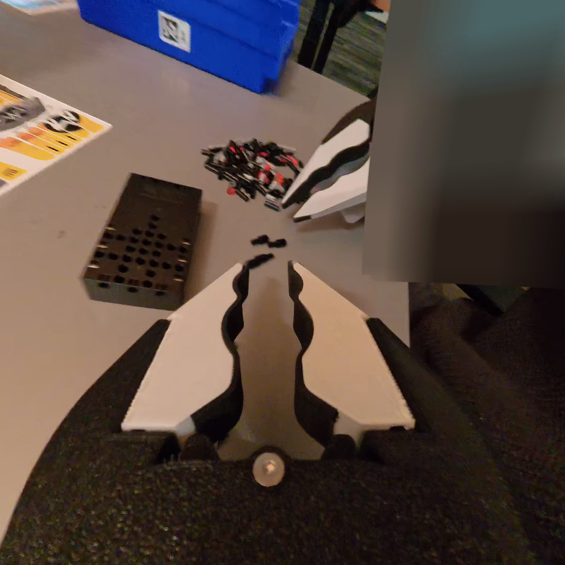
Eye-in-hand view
Input: Depth estimate for the small black pin at (260, 258), please.
Output: It's about 23.2 centimetres away.
Input: Could you estimate how far the blue bin at (184, 15) is from the camera?
Output: Its depth is about 36.7 centimetres.
Input: The spot at pixel (472, 369) or the grey table at (30, 337): which one is nearer the camera?
Output: the grey table at (30, 337)
Input: If I'm looking through this camera, how far away is the spot at pixel (147, 163)?
Output: 26.5 centimetres from the camera.
Input: Of the spot at pixel (203, 321) and the spot at pixel (62, 104), which one is farther from the camera?
Output: The more distant is the spot at pixel (62, 104).
Input: What's the depth of the spot at pixel (123, 303) in this frame?
Output: Estimated at 17.7 centimetres.
Input: What's the straight distance from the blue bin at (184, 15) over to the grey table at (30, 337)?
Output: Estimated: 43.5 centimetres.
